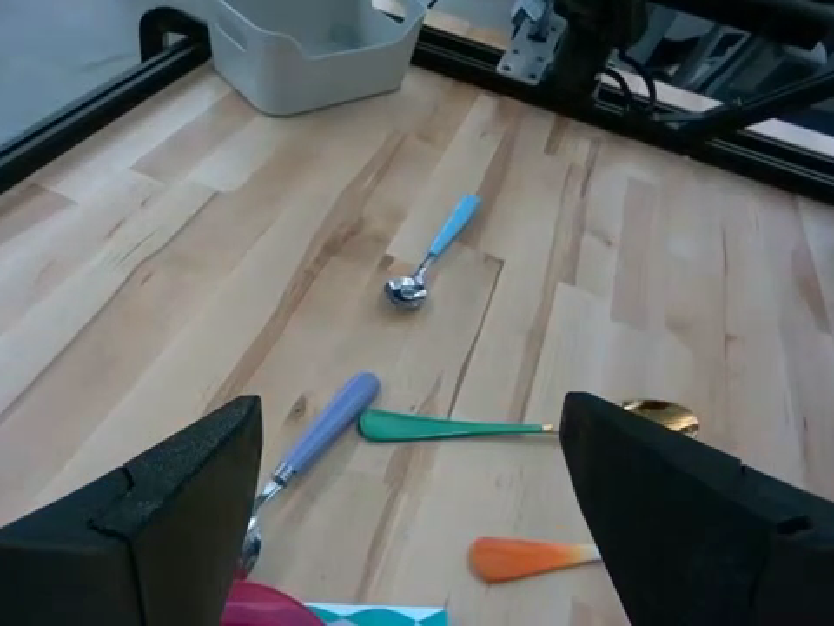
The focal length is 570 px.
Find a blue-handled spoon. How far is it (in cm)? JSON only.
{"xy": [405, 289], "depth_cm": 39.3}
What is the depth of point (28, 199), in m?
0.414
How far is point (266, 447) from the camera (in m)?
0.313
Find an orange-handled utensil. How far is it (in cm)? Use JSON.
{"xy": [506, 559], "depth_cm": 28.8}
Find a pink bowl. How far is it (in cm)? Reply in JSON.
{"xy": [263, 599], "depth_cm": 23.6}
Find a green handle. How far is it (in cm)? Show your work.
Location: (383, 426)
Endpoints: (358, 425), (537, 425)
Span in the image = 537 − 358 = 179 px
Physical span ≈ 11.0 cm
Depth = focal length × physical span ÷ span in the image = 570 × 11.0 ÷ 179 = 35.0 cm
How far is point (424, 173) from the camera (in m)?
0.514
